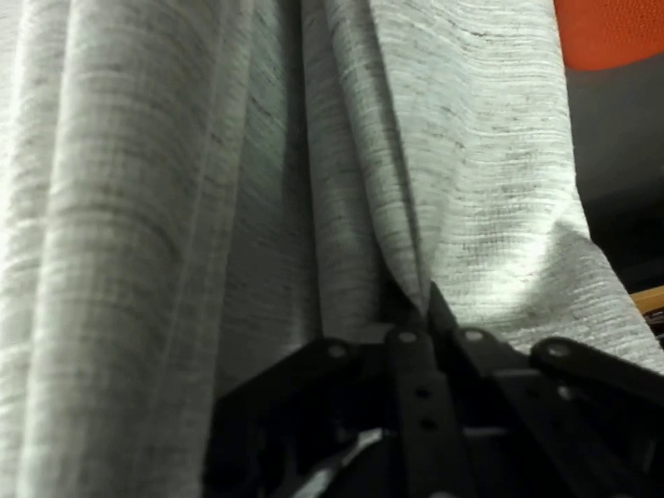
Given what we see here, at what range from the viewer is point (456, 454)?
0.081m

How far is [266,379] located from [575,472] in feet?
0.197

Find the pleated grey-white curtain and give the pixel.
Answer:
(265, 200)

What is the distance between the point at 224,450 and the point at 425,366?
0.046m

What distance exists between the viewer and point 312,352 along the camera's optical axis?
119 millimetres

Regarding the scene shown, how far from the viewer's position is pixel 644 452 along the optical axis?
0.105m

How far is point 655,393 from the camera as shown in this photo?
0.106 m

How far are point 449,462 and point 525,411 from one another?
0.023m

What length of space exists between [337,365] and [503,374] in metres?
0.035

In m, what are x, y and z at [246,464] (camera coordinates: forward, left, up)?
(0.087, 0.015, -0.037)

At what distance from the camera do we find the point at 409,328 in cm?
13.2

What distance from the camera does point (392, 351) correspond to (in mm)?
121

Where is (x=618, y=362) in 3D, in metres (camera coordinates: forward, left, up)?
(0.117, -0.065, -0.026)

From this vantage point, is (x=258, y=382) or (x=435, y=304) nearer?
(x=258, y=382)

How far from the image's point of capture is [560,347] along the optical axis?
122 mm

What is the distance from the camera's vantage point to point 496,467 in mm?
88
